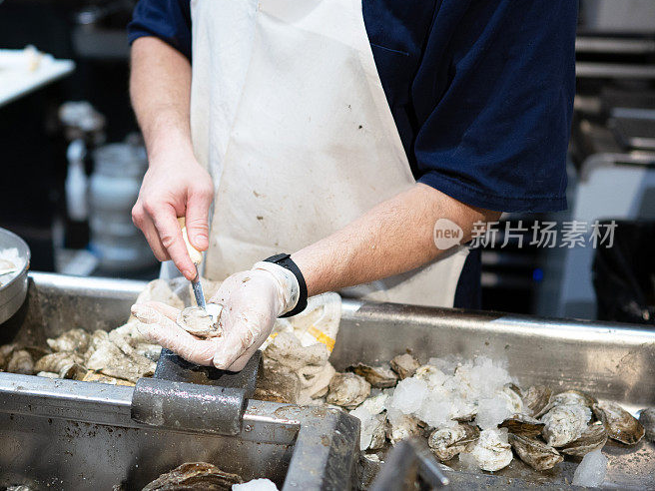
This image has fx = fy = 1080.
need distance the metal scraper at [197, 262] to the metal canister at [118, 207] 1.98m
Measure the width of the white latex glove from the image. 0.10m
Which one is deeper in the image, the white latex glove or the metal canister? the metal canister
